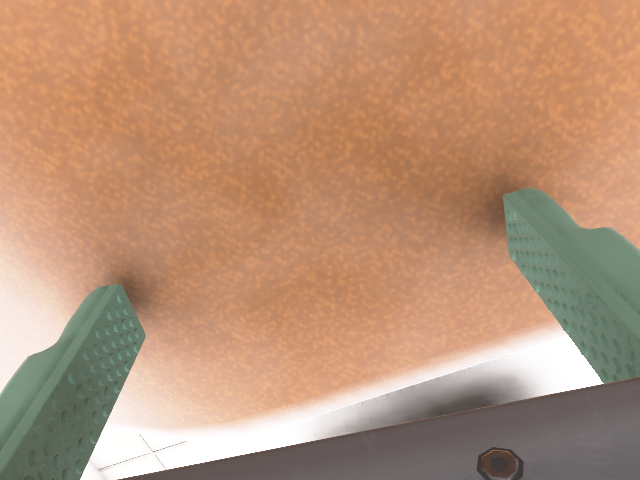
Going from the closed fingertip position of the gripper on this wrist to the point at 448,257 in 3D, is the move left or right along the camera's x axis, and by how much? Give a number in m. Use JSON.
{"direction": "right", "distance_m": 0.041}

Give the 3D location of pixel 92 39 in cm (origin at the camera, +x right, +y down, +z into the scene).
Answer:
(-5.7, -5.1, 13.2)

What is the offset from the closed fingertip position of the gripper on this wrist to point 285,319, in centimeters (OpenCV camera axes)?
(-0.9, 1.8, 1.8)

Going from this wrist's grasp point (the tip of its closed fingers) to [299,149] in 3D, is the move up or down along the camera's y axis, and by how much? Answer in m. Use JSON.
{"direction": "up", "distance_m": 0.034}

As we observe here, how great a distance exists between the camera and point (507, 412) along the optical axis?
0.06 m

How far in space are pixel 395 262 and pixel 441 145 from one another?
38 millimetres

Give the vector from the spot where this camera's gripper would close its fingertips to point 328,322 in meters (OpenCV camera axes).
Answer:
(0.005, 0.019, 0.019)

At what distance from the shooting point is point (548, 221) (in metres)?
0.12

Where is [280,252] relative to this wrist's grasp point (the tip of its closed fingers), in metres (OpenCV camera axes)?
(-0.010, -0.005, 0.007)

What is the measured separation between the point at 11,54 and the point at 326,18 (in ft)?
0.26

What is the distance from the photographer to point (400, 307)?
0.555ft

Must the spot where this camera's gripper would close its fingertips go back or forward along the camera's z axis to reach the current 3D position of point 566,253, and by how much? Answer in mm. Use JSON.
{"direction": "back", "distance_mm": 42}

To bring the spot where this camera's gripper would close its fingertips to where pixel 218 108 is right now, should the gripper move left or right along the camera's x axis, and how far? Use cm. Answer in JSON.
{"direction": "left", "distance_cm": 2.5}

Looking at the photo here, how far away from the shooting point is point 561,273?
110mm

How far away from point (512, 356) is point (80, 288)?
0.594ft

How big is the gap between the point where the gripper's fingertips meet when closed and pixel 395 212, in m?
0.03

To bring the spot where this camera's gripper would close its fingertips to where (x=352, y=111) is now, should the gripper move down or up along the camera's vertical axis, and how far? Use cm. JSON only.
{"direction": "up", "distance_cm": 4.3}

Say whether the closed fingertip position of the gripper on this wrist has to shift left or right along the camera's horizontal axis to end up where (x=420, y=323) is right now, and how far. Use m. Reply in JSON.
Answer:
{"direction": "right", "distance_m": 0.035}

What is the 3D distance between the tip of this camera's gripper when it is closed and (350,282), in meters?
0.02

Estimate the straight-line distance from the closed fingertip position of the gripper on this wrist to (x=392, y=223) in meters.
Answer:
0.03
